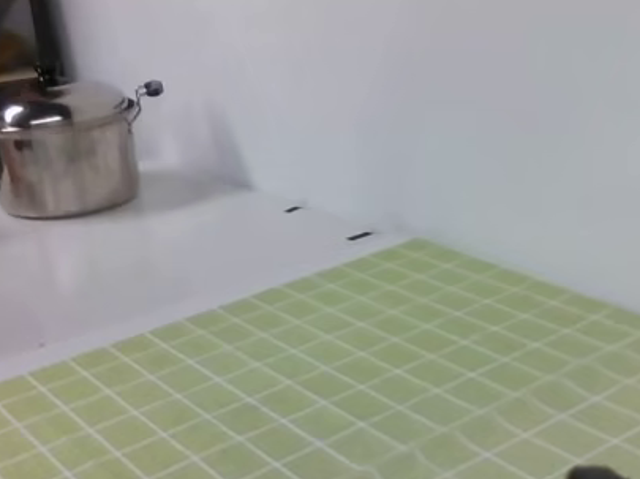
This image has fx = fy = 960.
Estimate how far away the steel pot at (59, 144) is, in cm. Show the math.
Physical size ≈ 18.2 cm
Opposite edges: (60, 85), (62, 217)
Size in the image = √((62 − 60)² + (217 − 85)²) = 132 px
Distance = focal length × physical size / size in the image = 960 × 18.2 / 132 = 132.4 cm
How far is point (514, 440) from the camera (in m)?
0.699
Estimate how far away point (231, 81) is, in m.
1.321
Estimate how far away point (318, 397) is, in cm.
77.7
